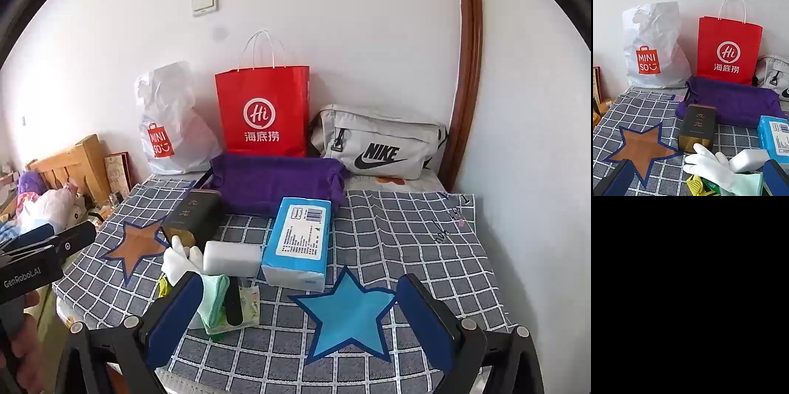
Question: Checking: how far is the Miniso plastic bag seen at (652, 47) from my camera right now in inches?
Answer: The range from the camera to the Miniso plastic bag seen at (652, 47) is 18.5 in.

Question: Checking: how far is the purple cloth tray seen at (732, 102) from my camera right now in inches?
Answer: The range from the camera to the purple cloth tray seen at (732, 102) is 20.9 in.

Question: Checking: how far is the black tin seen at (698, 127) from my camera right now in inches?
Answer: The range from the camera to the black tin seen at (698, 127) is 13.6 in.

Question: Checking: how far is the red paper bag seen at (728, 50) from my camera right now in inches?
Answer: The range from the camera to the red paper bag seen at (728, 50) is 21.0 in.

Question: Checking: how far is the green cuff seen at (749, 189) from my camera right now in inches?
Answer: The range from the camera to the green cuff seen at (749, 189) is 8.6 in.

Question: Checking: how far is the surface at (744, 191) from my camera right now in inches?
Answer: The range from the camera to the surface at (744, 191) is 8.5 in.

